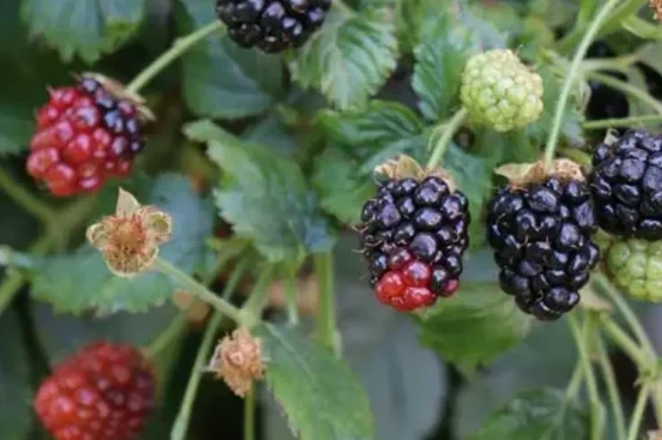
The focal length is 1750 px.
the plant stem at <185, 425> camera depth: 0.33 metres.
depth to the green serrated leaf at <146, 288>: 0.33 metres.
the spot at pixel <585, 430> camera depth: 0.35 metres.
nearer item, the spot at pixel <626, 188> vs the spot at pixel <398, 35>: The spot at pixel <626, 188>.
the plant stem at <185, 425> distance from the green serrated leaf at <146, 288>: 0.03 metres.
